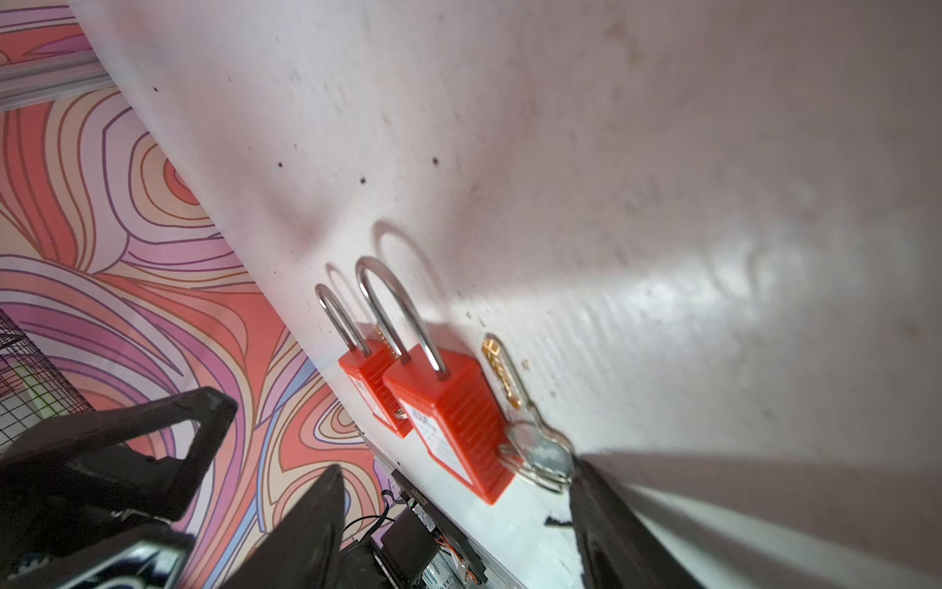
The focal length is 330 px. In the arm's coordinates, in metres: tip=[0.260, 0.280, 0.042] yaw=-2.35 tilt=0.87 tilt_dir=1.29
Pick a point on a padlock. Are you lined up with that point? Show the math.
Padlock: pixel (436, 383)
Where the gripper would land, going straight down: (509, 412)
Gap right in the picture ≈ -0.020 m
Gap up in the picture ≈ 0.006 m
Picture right, in the arm's axes = (cos(yaw), sin(yaw)) = (cos(-2.35), sin(-2.35)) = (-0.703, -0.711)
Picture up, in the arm's axes = (-sin(yaw), cos(yaw)) = (0.711, -0.703)
Move = gap right · picture right + gap up · picture up = -0.020 · (-0.703, -0.711) + 0.006 · (0.711, -0.703) = (0.018, 0.010) m
Target = tip + move = (0.260, 0.280) + (0.018, 0.010) = (0.278, 0.290) m
Distance to move = √(0.018² + 0.010²) = 0.021 m
Lined up (within 0.02 m)? 0.021 ≥ 0.02, so no
